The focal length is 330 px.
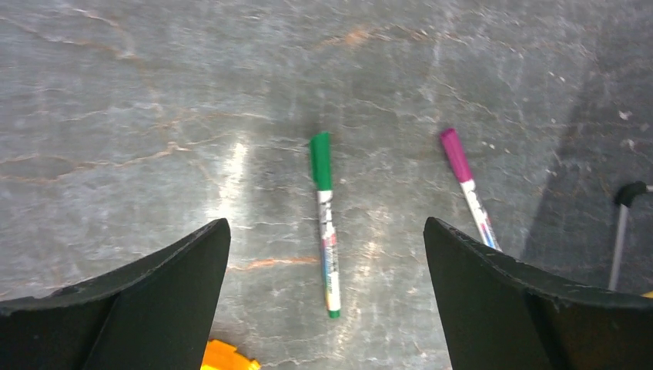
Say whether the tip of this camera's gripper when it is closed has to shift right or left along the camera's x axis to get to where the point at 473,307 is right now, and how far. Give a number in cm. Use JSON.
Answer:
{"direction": "right", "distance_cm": 4.4}

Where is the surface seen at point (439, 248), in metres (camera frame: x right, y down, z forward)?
(0.042, 0.024, 0.131)

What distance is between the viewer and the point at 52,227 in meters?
0.23

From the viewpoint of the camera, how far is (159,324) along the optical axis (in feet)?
0.29

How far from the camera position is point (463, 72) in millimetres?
251

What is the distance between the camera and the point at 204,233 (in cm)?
12.4

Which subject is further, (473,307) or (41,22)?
(41,22)

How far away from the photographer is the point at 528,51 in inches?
10.05

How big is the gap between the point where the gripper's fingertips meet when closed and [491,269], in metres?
0.07

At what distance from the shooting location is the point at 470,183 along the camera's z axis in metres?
0.25

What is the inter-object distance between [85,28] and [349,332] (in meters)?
0.29

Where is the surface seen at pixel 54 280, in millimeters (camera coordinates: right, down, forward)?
(-198, 67, 235)

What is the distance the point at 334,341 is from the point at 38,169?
0.25m

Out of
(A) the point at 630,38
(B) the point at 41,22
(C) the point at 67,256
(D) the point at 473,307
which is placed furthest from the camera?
(A) the point at 630,38

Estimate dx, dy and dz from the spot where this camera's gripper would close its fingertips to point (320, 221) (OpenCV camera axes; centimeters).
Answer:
(-0.6, 0.8, 10.3)

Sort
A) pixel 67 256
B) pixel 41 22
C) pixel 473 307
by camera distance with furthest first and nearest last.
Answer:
pixel 67 256 → pixel 41 22 → pixel 473 307

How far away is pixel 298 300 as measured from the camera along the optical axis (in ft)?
0.85

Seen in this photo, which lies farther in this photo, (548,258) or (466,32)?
(548,258)

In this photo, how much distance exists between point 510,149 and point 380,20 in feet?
0.47

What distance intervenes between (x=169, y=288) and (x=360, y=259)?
183 mm

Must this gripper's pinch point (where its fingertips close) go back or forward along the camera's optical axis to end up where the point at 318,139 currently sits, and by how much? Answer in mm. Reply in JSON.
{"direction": "forward", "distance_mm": 88}

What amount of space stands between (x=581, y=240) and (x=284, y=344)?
264 mm

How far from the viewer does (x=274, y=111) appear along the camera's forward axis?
0.24 meters

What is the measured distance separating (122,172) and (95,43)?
0.283 feet

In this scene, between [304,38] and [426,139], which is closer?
[304,38]

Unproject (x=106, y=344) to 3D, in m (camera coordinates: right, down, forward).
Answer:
(-0.047, 0.033, 0.069)

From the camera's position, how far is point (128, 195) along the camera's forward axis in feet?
0.77
